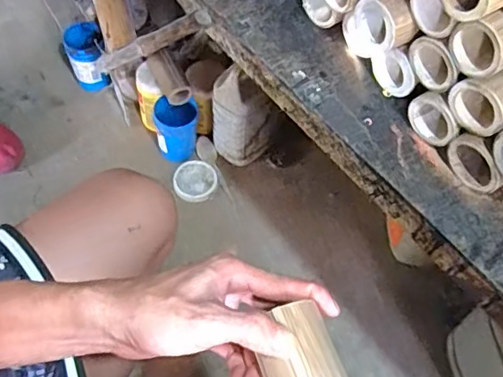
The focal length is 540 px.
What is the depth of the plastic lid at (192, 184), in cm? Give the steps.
Opposite edges: (172, 181), (218, 181)
Physical span ≈ 9.5 cm
Span in pixels = 218 - 172 = 46 px
Depth = focal length × physical span / span in pixels = 540 × 9.5 / 46 = 111.5 cm
